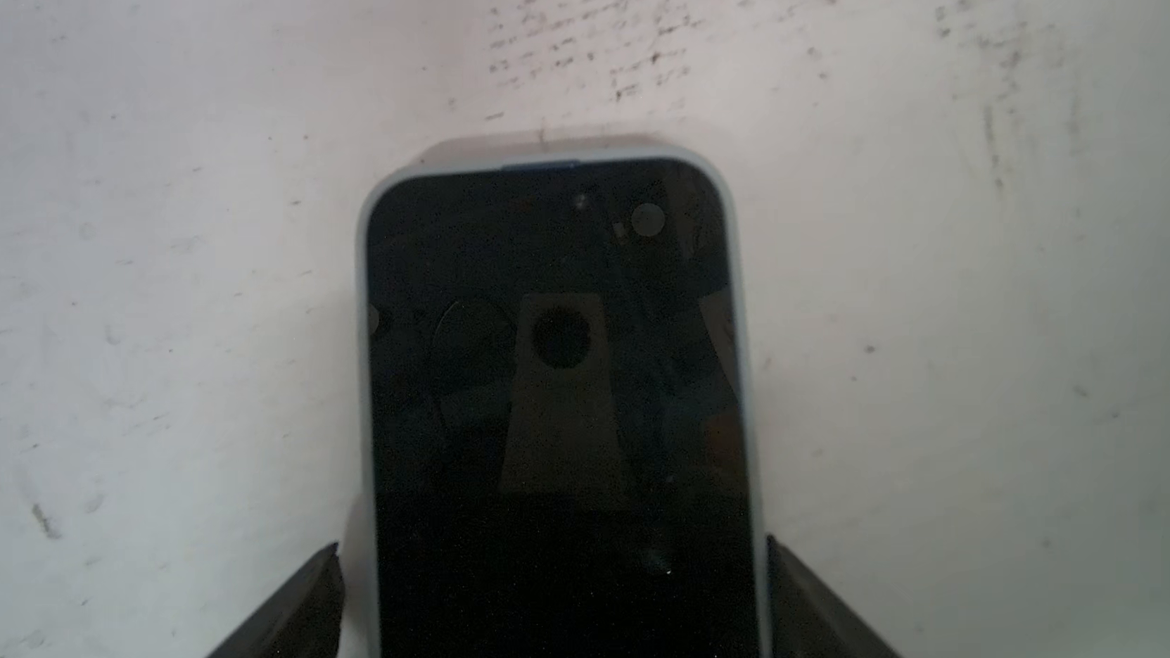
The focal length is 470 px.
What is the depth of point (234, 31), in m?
0.108
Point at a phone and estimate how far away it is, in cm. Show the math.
Pixel: (564, 602)
Edges: (364, 462), (745, 434)
Size in the image = sqrt((745 - 364)^2 + (462 - 434)^2) = 382 px
Real size: about 7.7 cm
Depth = focal length * real size / size in the image = 470 * 7.7 / 382 = 9.5 cm
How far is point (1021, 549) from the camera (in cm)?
9.8
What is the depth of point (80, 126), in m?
0.107
